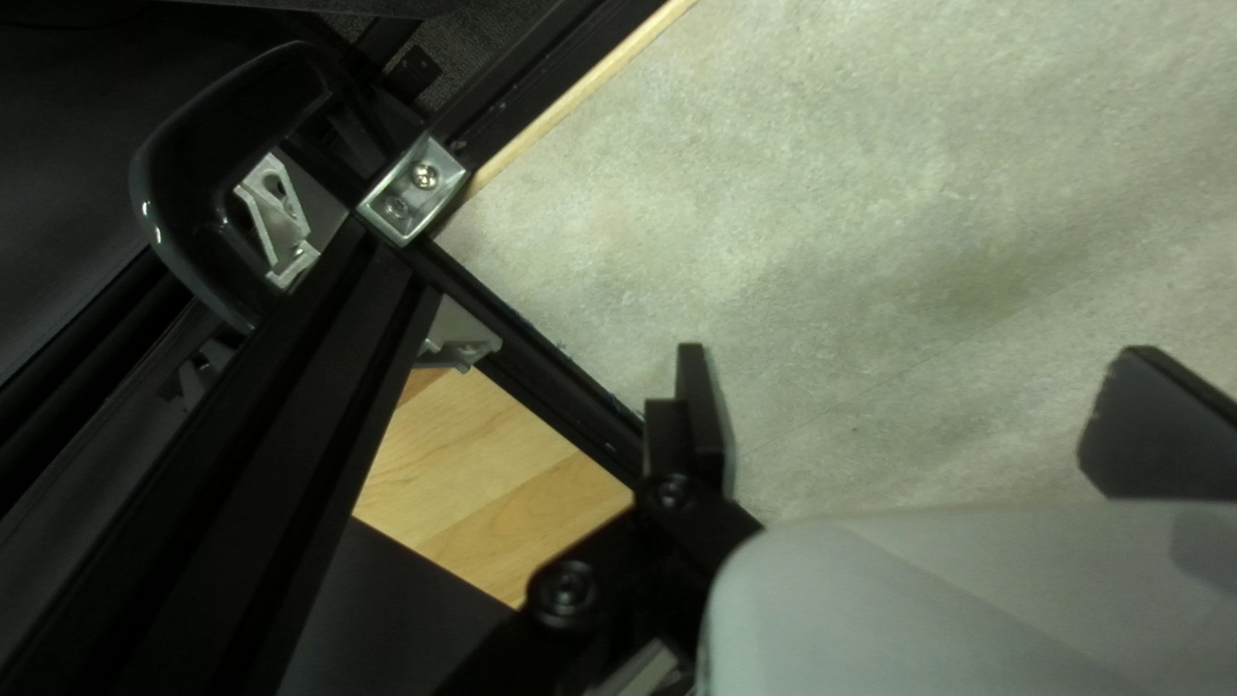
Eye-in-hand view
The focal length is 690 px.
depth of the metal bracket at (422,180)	9 inches
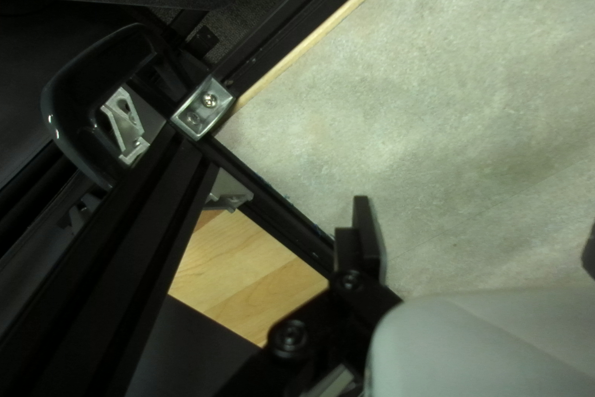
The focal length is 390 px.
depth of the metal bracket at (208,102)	9 inches
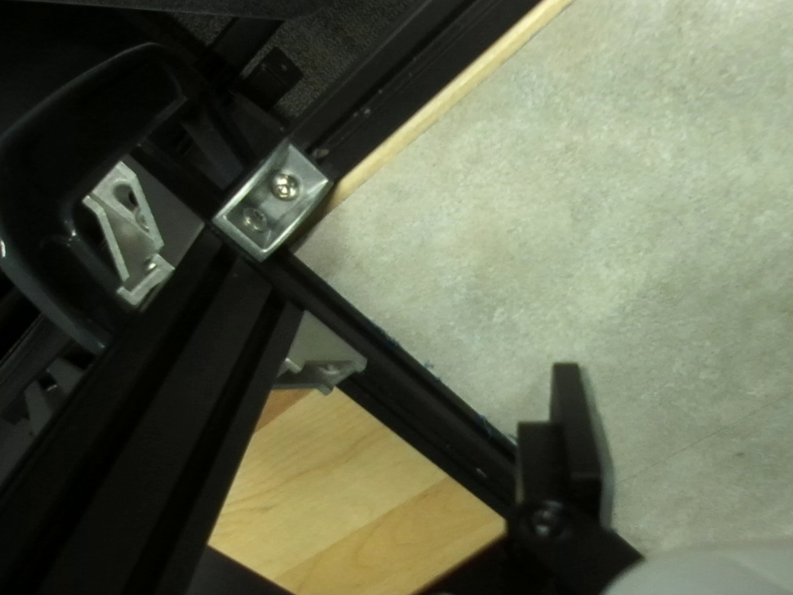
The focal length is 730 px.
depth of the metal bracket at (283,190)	9 inches
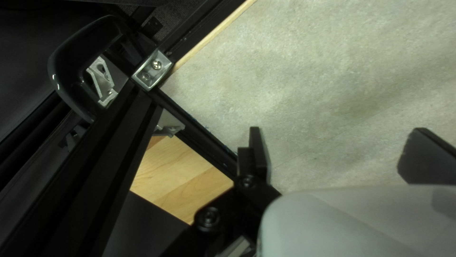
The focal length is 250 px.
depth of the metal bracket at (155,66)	9 inches
